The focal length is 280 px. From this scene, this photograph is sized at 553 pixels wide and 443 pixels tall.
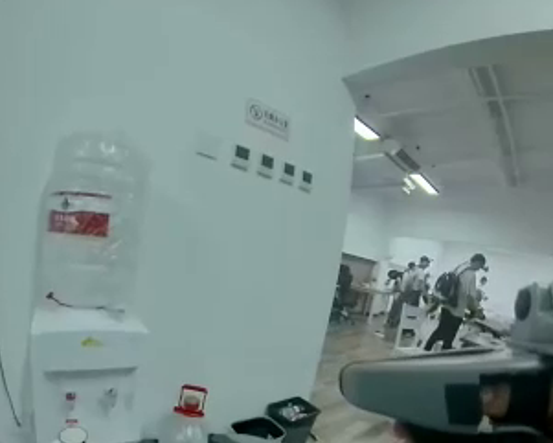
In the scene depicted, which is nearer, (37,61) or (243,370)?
(37,61)

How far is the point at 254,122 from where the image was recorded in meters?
1.242

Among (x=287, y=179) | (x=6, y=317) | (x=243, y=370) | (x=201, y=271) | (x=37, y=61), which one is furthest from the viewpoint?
(x=287, y=179)

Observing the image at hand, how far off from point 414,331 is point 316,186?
7.800 feet

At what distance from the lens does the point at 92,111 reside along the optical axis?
75.3 cm

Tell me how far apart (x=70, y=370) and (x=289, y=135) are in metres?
1.315

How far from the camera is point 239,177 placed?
1.179 m

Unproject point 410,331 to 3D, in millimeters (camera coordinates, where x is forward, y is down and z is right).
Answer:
(2958, 1120, 1541)

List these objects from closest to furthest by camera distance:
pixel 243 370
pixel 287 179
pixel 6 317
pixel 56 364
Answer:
pixel 56 364, pixel 6 317, pixel 243 370, pixel 287 179

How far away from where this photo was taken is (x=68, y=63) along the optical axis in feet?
2.278

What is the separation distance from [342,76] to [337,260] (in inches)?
43.72

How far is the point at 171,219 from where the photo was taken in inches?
37.47

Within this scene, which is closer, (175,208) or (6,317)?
(6,317)

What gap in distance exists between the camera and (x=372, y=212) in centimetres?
642.3

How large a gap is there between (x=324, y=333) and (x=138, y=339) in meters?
1.306

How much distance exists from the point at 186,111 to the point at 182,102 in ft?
0.120

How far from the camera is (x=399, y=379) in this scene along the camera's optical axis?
0.120 m

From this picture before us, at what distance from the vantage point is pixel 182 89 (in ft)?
3.259

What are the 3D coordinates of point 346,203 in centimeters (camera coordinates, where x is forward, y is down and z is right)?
(175.3, -11.4, 41.4)

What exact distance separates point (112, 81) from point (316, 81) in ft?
3.601

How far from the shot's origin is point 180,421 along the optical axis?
761mm

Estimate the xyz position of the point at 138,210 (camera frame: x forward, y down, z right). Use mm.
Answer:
(656, -41, -342)

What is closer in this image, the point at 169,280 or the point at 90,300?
the point at 90,300
